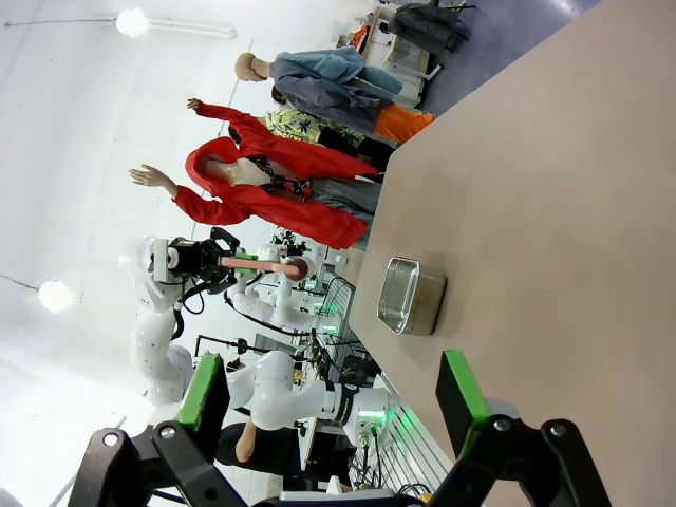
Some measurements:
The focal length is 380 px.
- In this picture, how far from the camera is the spot at (x=522, y=393)? Use millimetres. A rough figure will do. Format: JSON
- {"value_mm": 360}
- If I'm looking through this camera, how far away is the spot at (x=18, y=251)? Use millimetres. A rough figure will do. Format: JSON
- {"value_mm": 3724}
- Measure the spot at (x=540, y=214) to the spot at (x=522, y=393), straight line. Use millimetres. A rough figure will do. Format: JSON
- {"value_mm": 206}
- Is the spot at (x=139, y=54) further back in the scene than the spot at (x=648, y=112)? Format: JSON
- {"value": true}
- What distance is the spot at (x=365, y=393) from the camera at? Use millimetres. A rough figure will do. Format: JSON
- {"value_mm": 1088}
- Work out how far the spot at (x=187, y=45) is from the camera's viewpoint. Use millimetres. A rough figure will do. Format: JSON
- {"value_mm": 4380}
- So how far away from us is the spot at (x=540, y=214) in this picture? Use millimetres. A rough figure will do. Format: JSON
- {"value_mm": 409}
